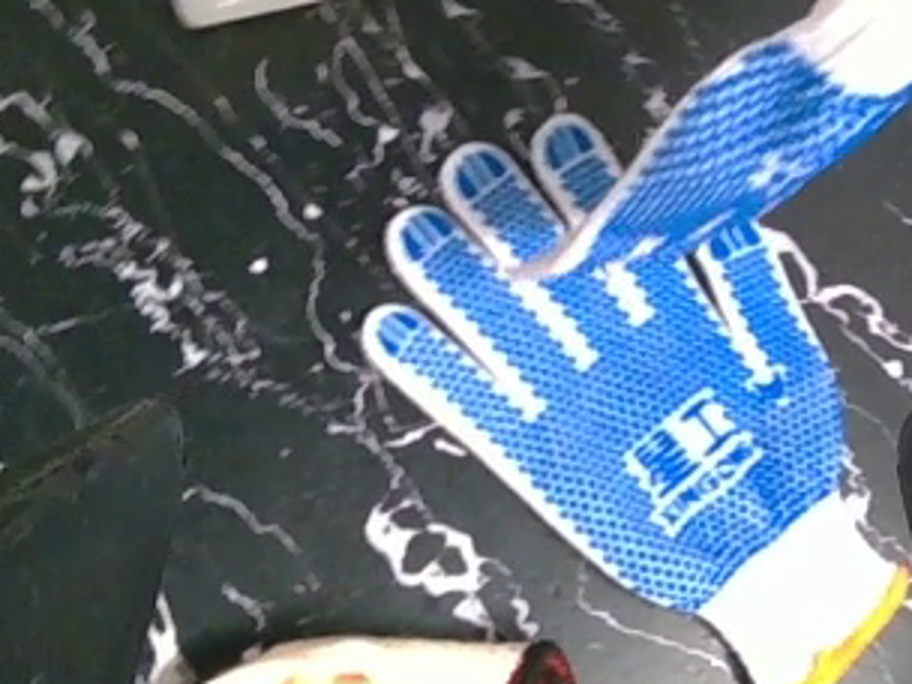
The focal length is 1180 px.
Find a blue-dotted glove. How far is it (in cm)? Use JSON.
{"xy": [649, 400], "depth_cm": 41.6}
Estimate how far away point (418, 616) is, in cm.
38.4
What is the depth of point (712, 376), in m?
0.43
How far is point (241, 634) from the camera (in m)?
0.37
